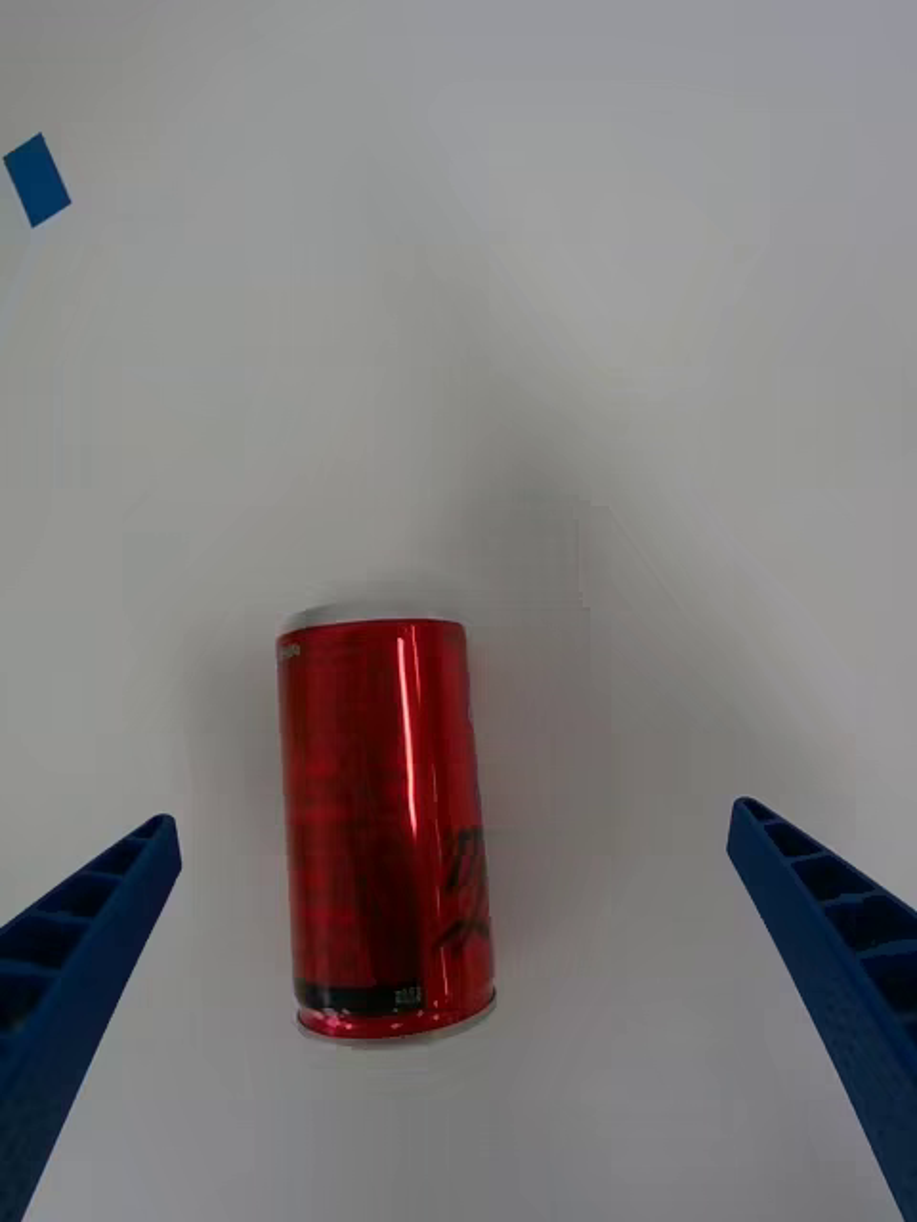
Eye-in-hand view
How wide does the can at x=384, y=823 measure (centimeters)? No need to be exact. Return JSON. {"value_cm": 5}
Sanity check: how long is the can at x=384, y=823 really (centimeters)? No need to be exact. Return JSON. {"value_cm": 10}
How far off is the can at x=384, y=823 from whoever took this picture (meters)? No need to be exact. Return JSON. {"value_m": 0.18}
